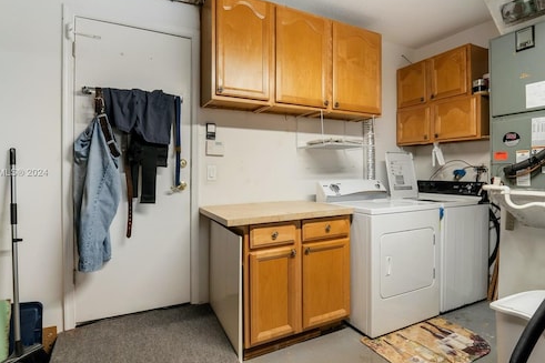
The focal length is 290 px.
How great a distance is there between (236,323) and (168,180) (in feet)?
3.80

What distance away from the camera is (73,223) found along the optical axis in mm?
2002

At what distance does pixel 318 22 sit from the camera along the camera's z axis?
2.38 metres

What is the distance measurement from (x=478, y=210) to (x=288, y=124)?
186cm

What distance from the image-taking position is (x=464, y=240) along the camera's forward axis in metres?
2.58

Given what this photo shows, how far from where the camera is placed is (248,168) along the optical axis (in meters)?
2.56

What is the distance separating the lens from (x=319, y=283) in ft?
6.74

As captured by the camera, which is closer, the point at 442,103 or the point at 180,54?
the point at 180,54

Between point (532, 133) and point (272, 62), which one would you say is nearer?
point (532, 133)

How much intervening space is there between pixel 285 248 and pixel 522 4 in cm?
208

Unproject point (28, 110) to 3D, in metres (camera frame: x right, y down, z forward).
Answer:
(-1.62, -0.47, 1.85)

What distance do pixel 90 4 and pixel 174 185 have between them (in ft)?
4.65

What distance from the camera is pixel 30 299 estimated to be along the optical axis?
6.25 ft

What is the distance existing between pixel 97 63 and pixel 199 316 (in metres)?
2.01

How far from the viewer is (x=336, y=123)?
3019 millimetres

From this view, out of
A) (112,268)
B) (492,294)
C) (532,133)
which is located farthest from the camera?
(492,294)

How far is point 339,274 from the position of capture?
2141mm

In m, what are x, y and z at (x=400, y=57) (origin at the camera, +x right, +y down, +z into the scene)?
(1.46, -1.44, 3.39)

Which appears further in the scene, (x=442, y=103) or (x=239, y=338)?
(x=442, y=103)

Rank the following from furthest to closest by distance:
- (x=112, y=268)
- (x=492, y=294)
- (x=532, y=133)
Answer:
(x=492, y=294), (x=112, y=268), (x=532, y=133)

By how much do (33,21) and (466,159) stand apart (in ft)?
12.5

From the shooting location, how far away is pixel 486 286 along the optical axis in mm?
2773

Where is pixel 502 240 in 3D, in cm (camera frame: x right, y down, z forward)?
(159, 41, 212)
